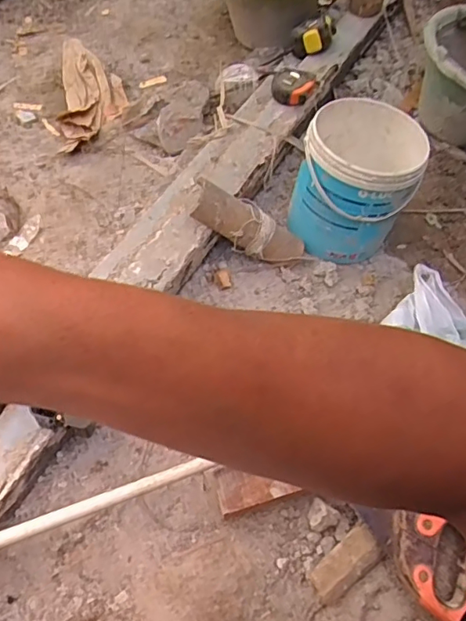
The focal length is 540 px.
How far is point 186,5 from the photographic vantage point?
1217 millimetres

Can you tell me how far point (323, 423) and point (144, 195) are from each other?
2.607ft

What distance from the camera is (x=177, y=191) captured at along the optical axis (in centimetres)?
84.2

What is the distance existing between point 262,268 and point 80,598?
510mm

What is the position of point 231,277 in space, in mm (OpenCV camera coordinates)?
(-2, -51, 831)

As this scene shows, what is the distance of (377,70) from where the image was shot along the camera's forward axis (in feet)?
3.70

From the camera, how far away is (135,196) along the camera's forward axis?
36.68 inches

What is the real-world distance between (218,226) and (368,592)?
1.661 ft

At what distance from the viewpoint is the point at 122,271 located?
2.455 feet

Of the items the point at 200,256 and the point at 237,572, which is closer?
the point at 237,572

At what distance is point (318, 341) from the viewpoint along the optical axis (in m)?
0.21

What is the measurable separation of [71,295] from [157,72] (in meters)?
1.07

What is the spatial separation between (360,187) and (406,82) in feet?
1.84

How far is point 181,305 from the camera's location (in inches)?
7.28

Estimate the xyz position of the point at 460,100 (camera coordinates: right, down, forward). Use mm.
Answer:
(407, -376, 951)

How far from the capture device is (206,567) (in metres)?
0.60

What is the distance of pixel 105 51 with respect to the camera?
1.11 m

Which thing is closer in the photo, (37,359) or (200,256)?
(37,359)

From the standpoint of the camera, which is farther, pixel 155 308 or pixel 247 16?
pixel 247 16

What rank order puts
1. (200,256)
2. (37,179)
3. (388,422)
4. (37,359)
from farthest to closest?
(37,179) > (200,256) > (388,422) > (37,359)

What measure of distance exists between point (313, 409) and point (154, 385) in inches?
2.41

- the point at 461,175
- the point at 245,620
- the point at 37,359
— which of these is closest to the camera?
the point at 37,359

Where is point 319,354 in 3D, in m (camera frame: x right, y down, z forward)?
(0.033, 0.017, 0.205)
